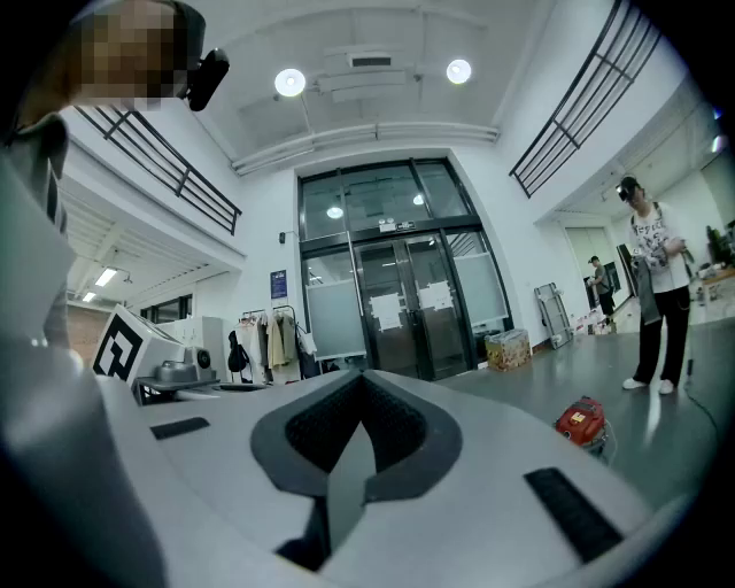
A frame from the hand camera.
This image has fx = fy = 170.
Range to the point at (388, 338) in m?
2.78m

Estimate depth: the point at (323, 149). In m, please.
3.30m

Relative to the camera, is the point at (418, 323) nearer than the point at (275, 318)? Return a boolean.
false

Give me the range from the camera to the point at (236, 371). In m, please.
2.34m

